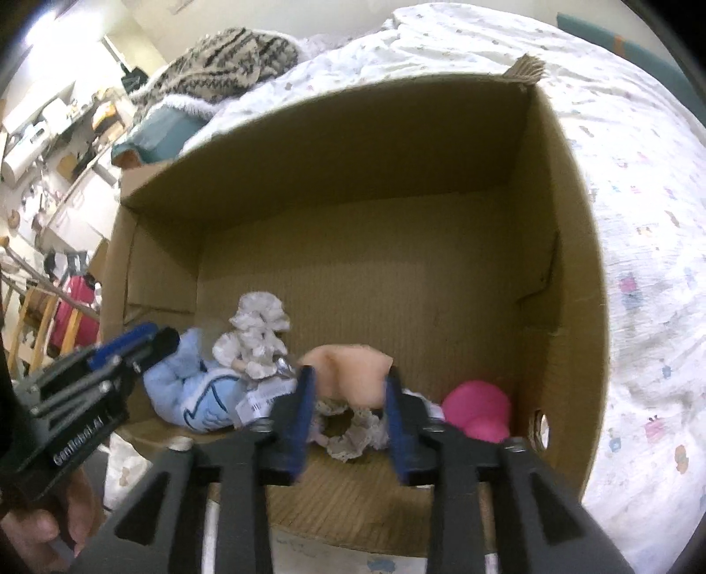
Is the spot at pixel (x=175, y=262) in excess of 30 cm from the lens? No
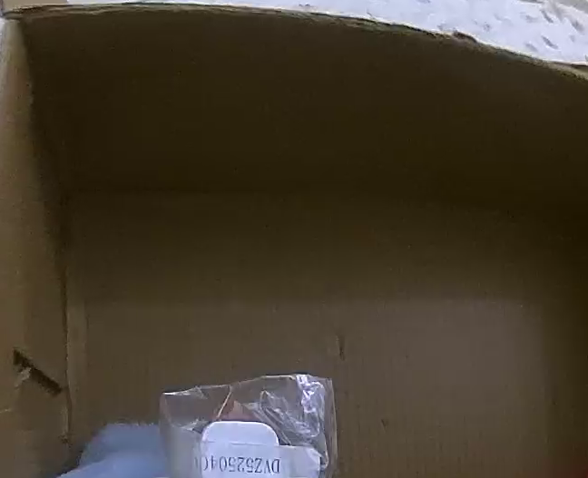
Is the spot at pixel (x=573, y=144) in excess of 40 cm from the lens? No
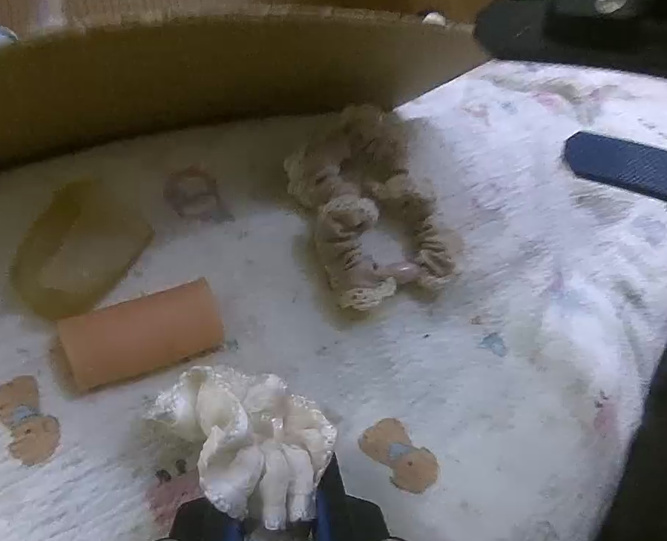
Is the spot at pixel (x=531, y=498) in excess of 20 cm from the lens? No
